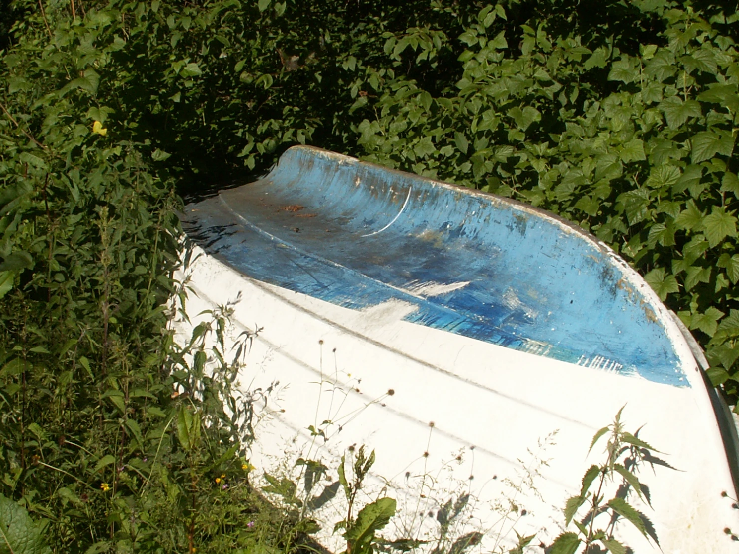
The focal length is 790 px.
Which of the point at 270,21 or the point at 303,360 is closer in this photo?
the point at 303,360

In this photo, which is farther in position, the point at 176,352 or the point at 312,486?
the point at 176,352

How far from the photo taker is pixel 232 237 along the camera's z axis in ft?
11.8

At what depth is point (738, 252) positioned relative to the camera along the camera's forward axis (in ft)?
8.71

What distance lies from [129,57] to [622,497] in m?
2.92

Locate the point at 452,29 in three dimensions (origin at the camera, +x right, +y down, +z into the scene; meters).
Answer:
(0.56, -1.66, 5.25)

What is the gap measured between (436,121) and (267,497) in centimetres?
252

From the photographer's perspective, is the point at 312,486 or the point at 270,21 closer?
the point at 312,486

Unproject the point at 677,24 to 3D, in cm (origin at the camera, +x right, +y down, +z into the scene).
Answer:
(142, -117, 357)

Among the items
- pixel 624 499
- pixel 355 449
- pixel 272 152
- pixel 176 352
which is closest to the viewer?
pixel 624 499

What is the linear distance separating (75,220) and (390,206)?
146cm

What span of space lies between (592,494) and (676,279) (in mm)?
1102

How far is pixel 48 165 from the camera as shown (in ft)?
10.9

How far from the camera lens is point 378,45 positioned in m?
5.29

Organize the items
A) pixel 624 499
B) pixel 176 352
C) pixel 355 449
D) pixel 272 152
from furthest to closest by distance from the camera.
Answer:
pixel 272 152, pixel 176 352, pixel 355 449, pixel 624 499

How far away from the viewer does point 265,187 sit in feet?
14.8

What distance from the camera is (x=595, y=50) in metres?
4.39

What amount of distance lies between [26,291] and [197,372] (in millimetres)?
998

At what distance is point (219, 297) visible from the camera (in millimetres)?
3060

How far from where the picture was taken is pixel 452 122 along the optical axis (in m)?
4.36

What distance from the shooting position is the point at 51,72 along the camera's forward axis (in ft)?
11.8

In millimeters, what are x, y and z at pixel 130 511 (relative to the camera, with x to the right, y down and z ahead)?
(-643, 633, 2175)

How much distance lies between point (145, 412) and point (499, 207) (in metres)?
1.64
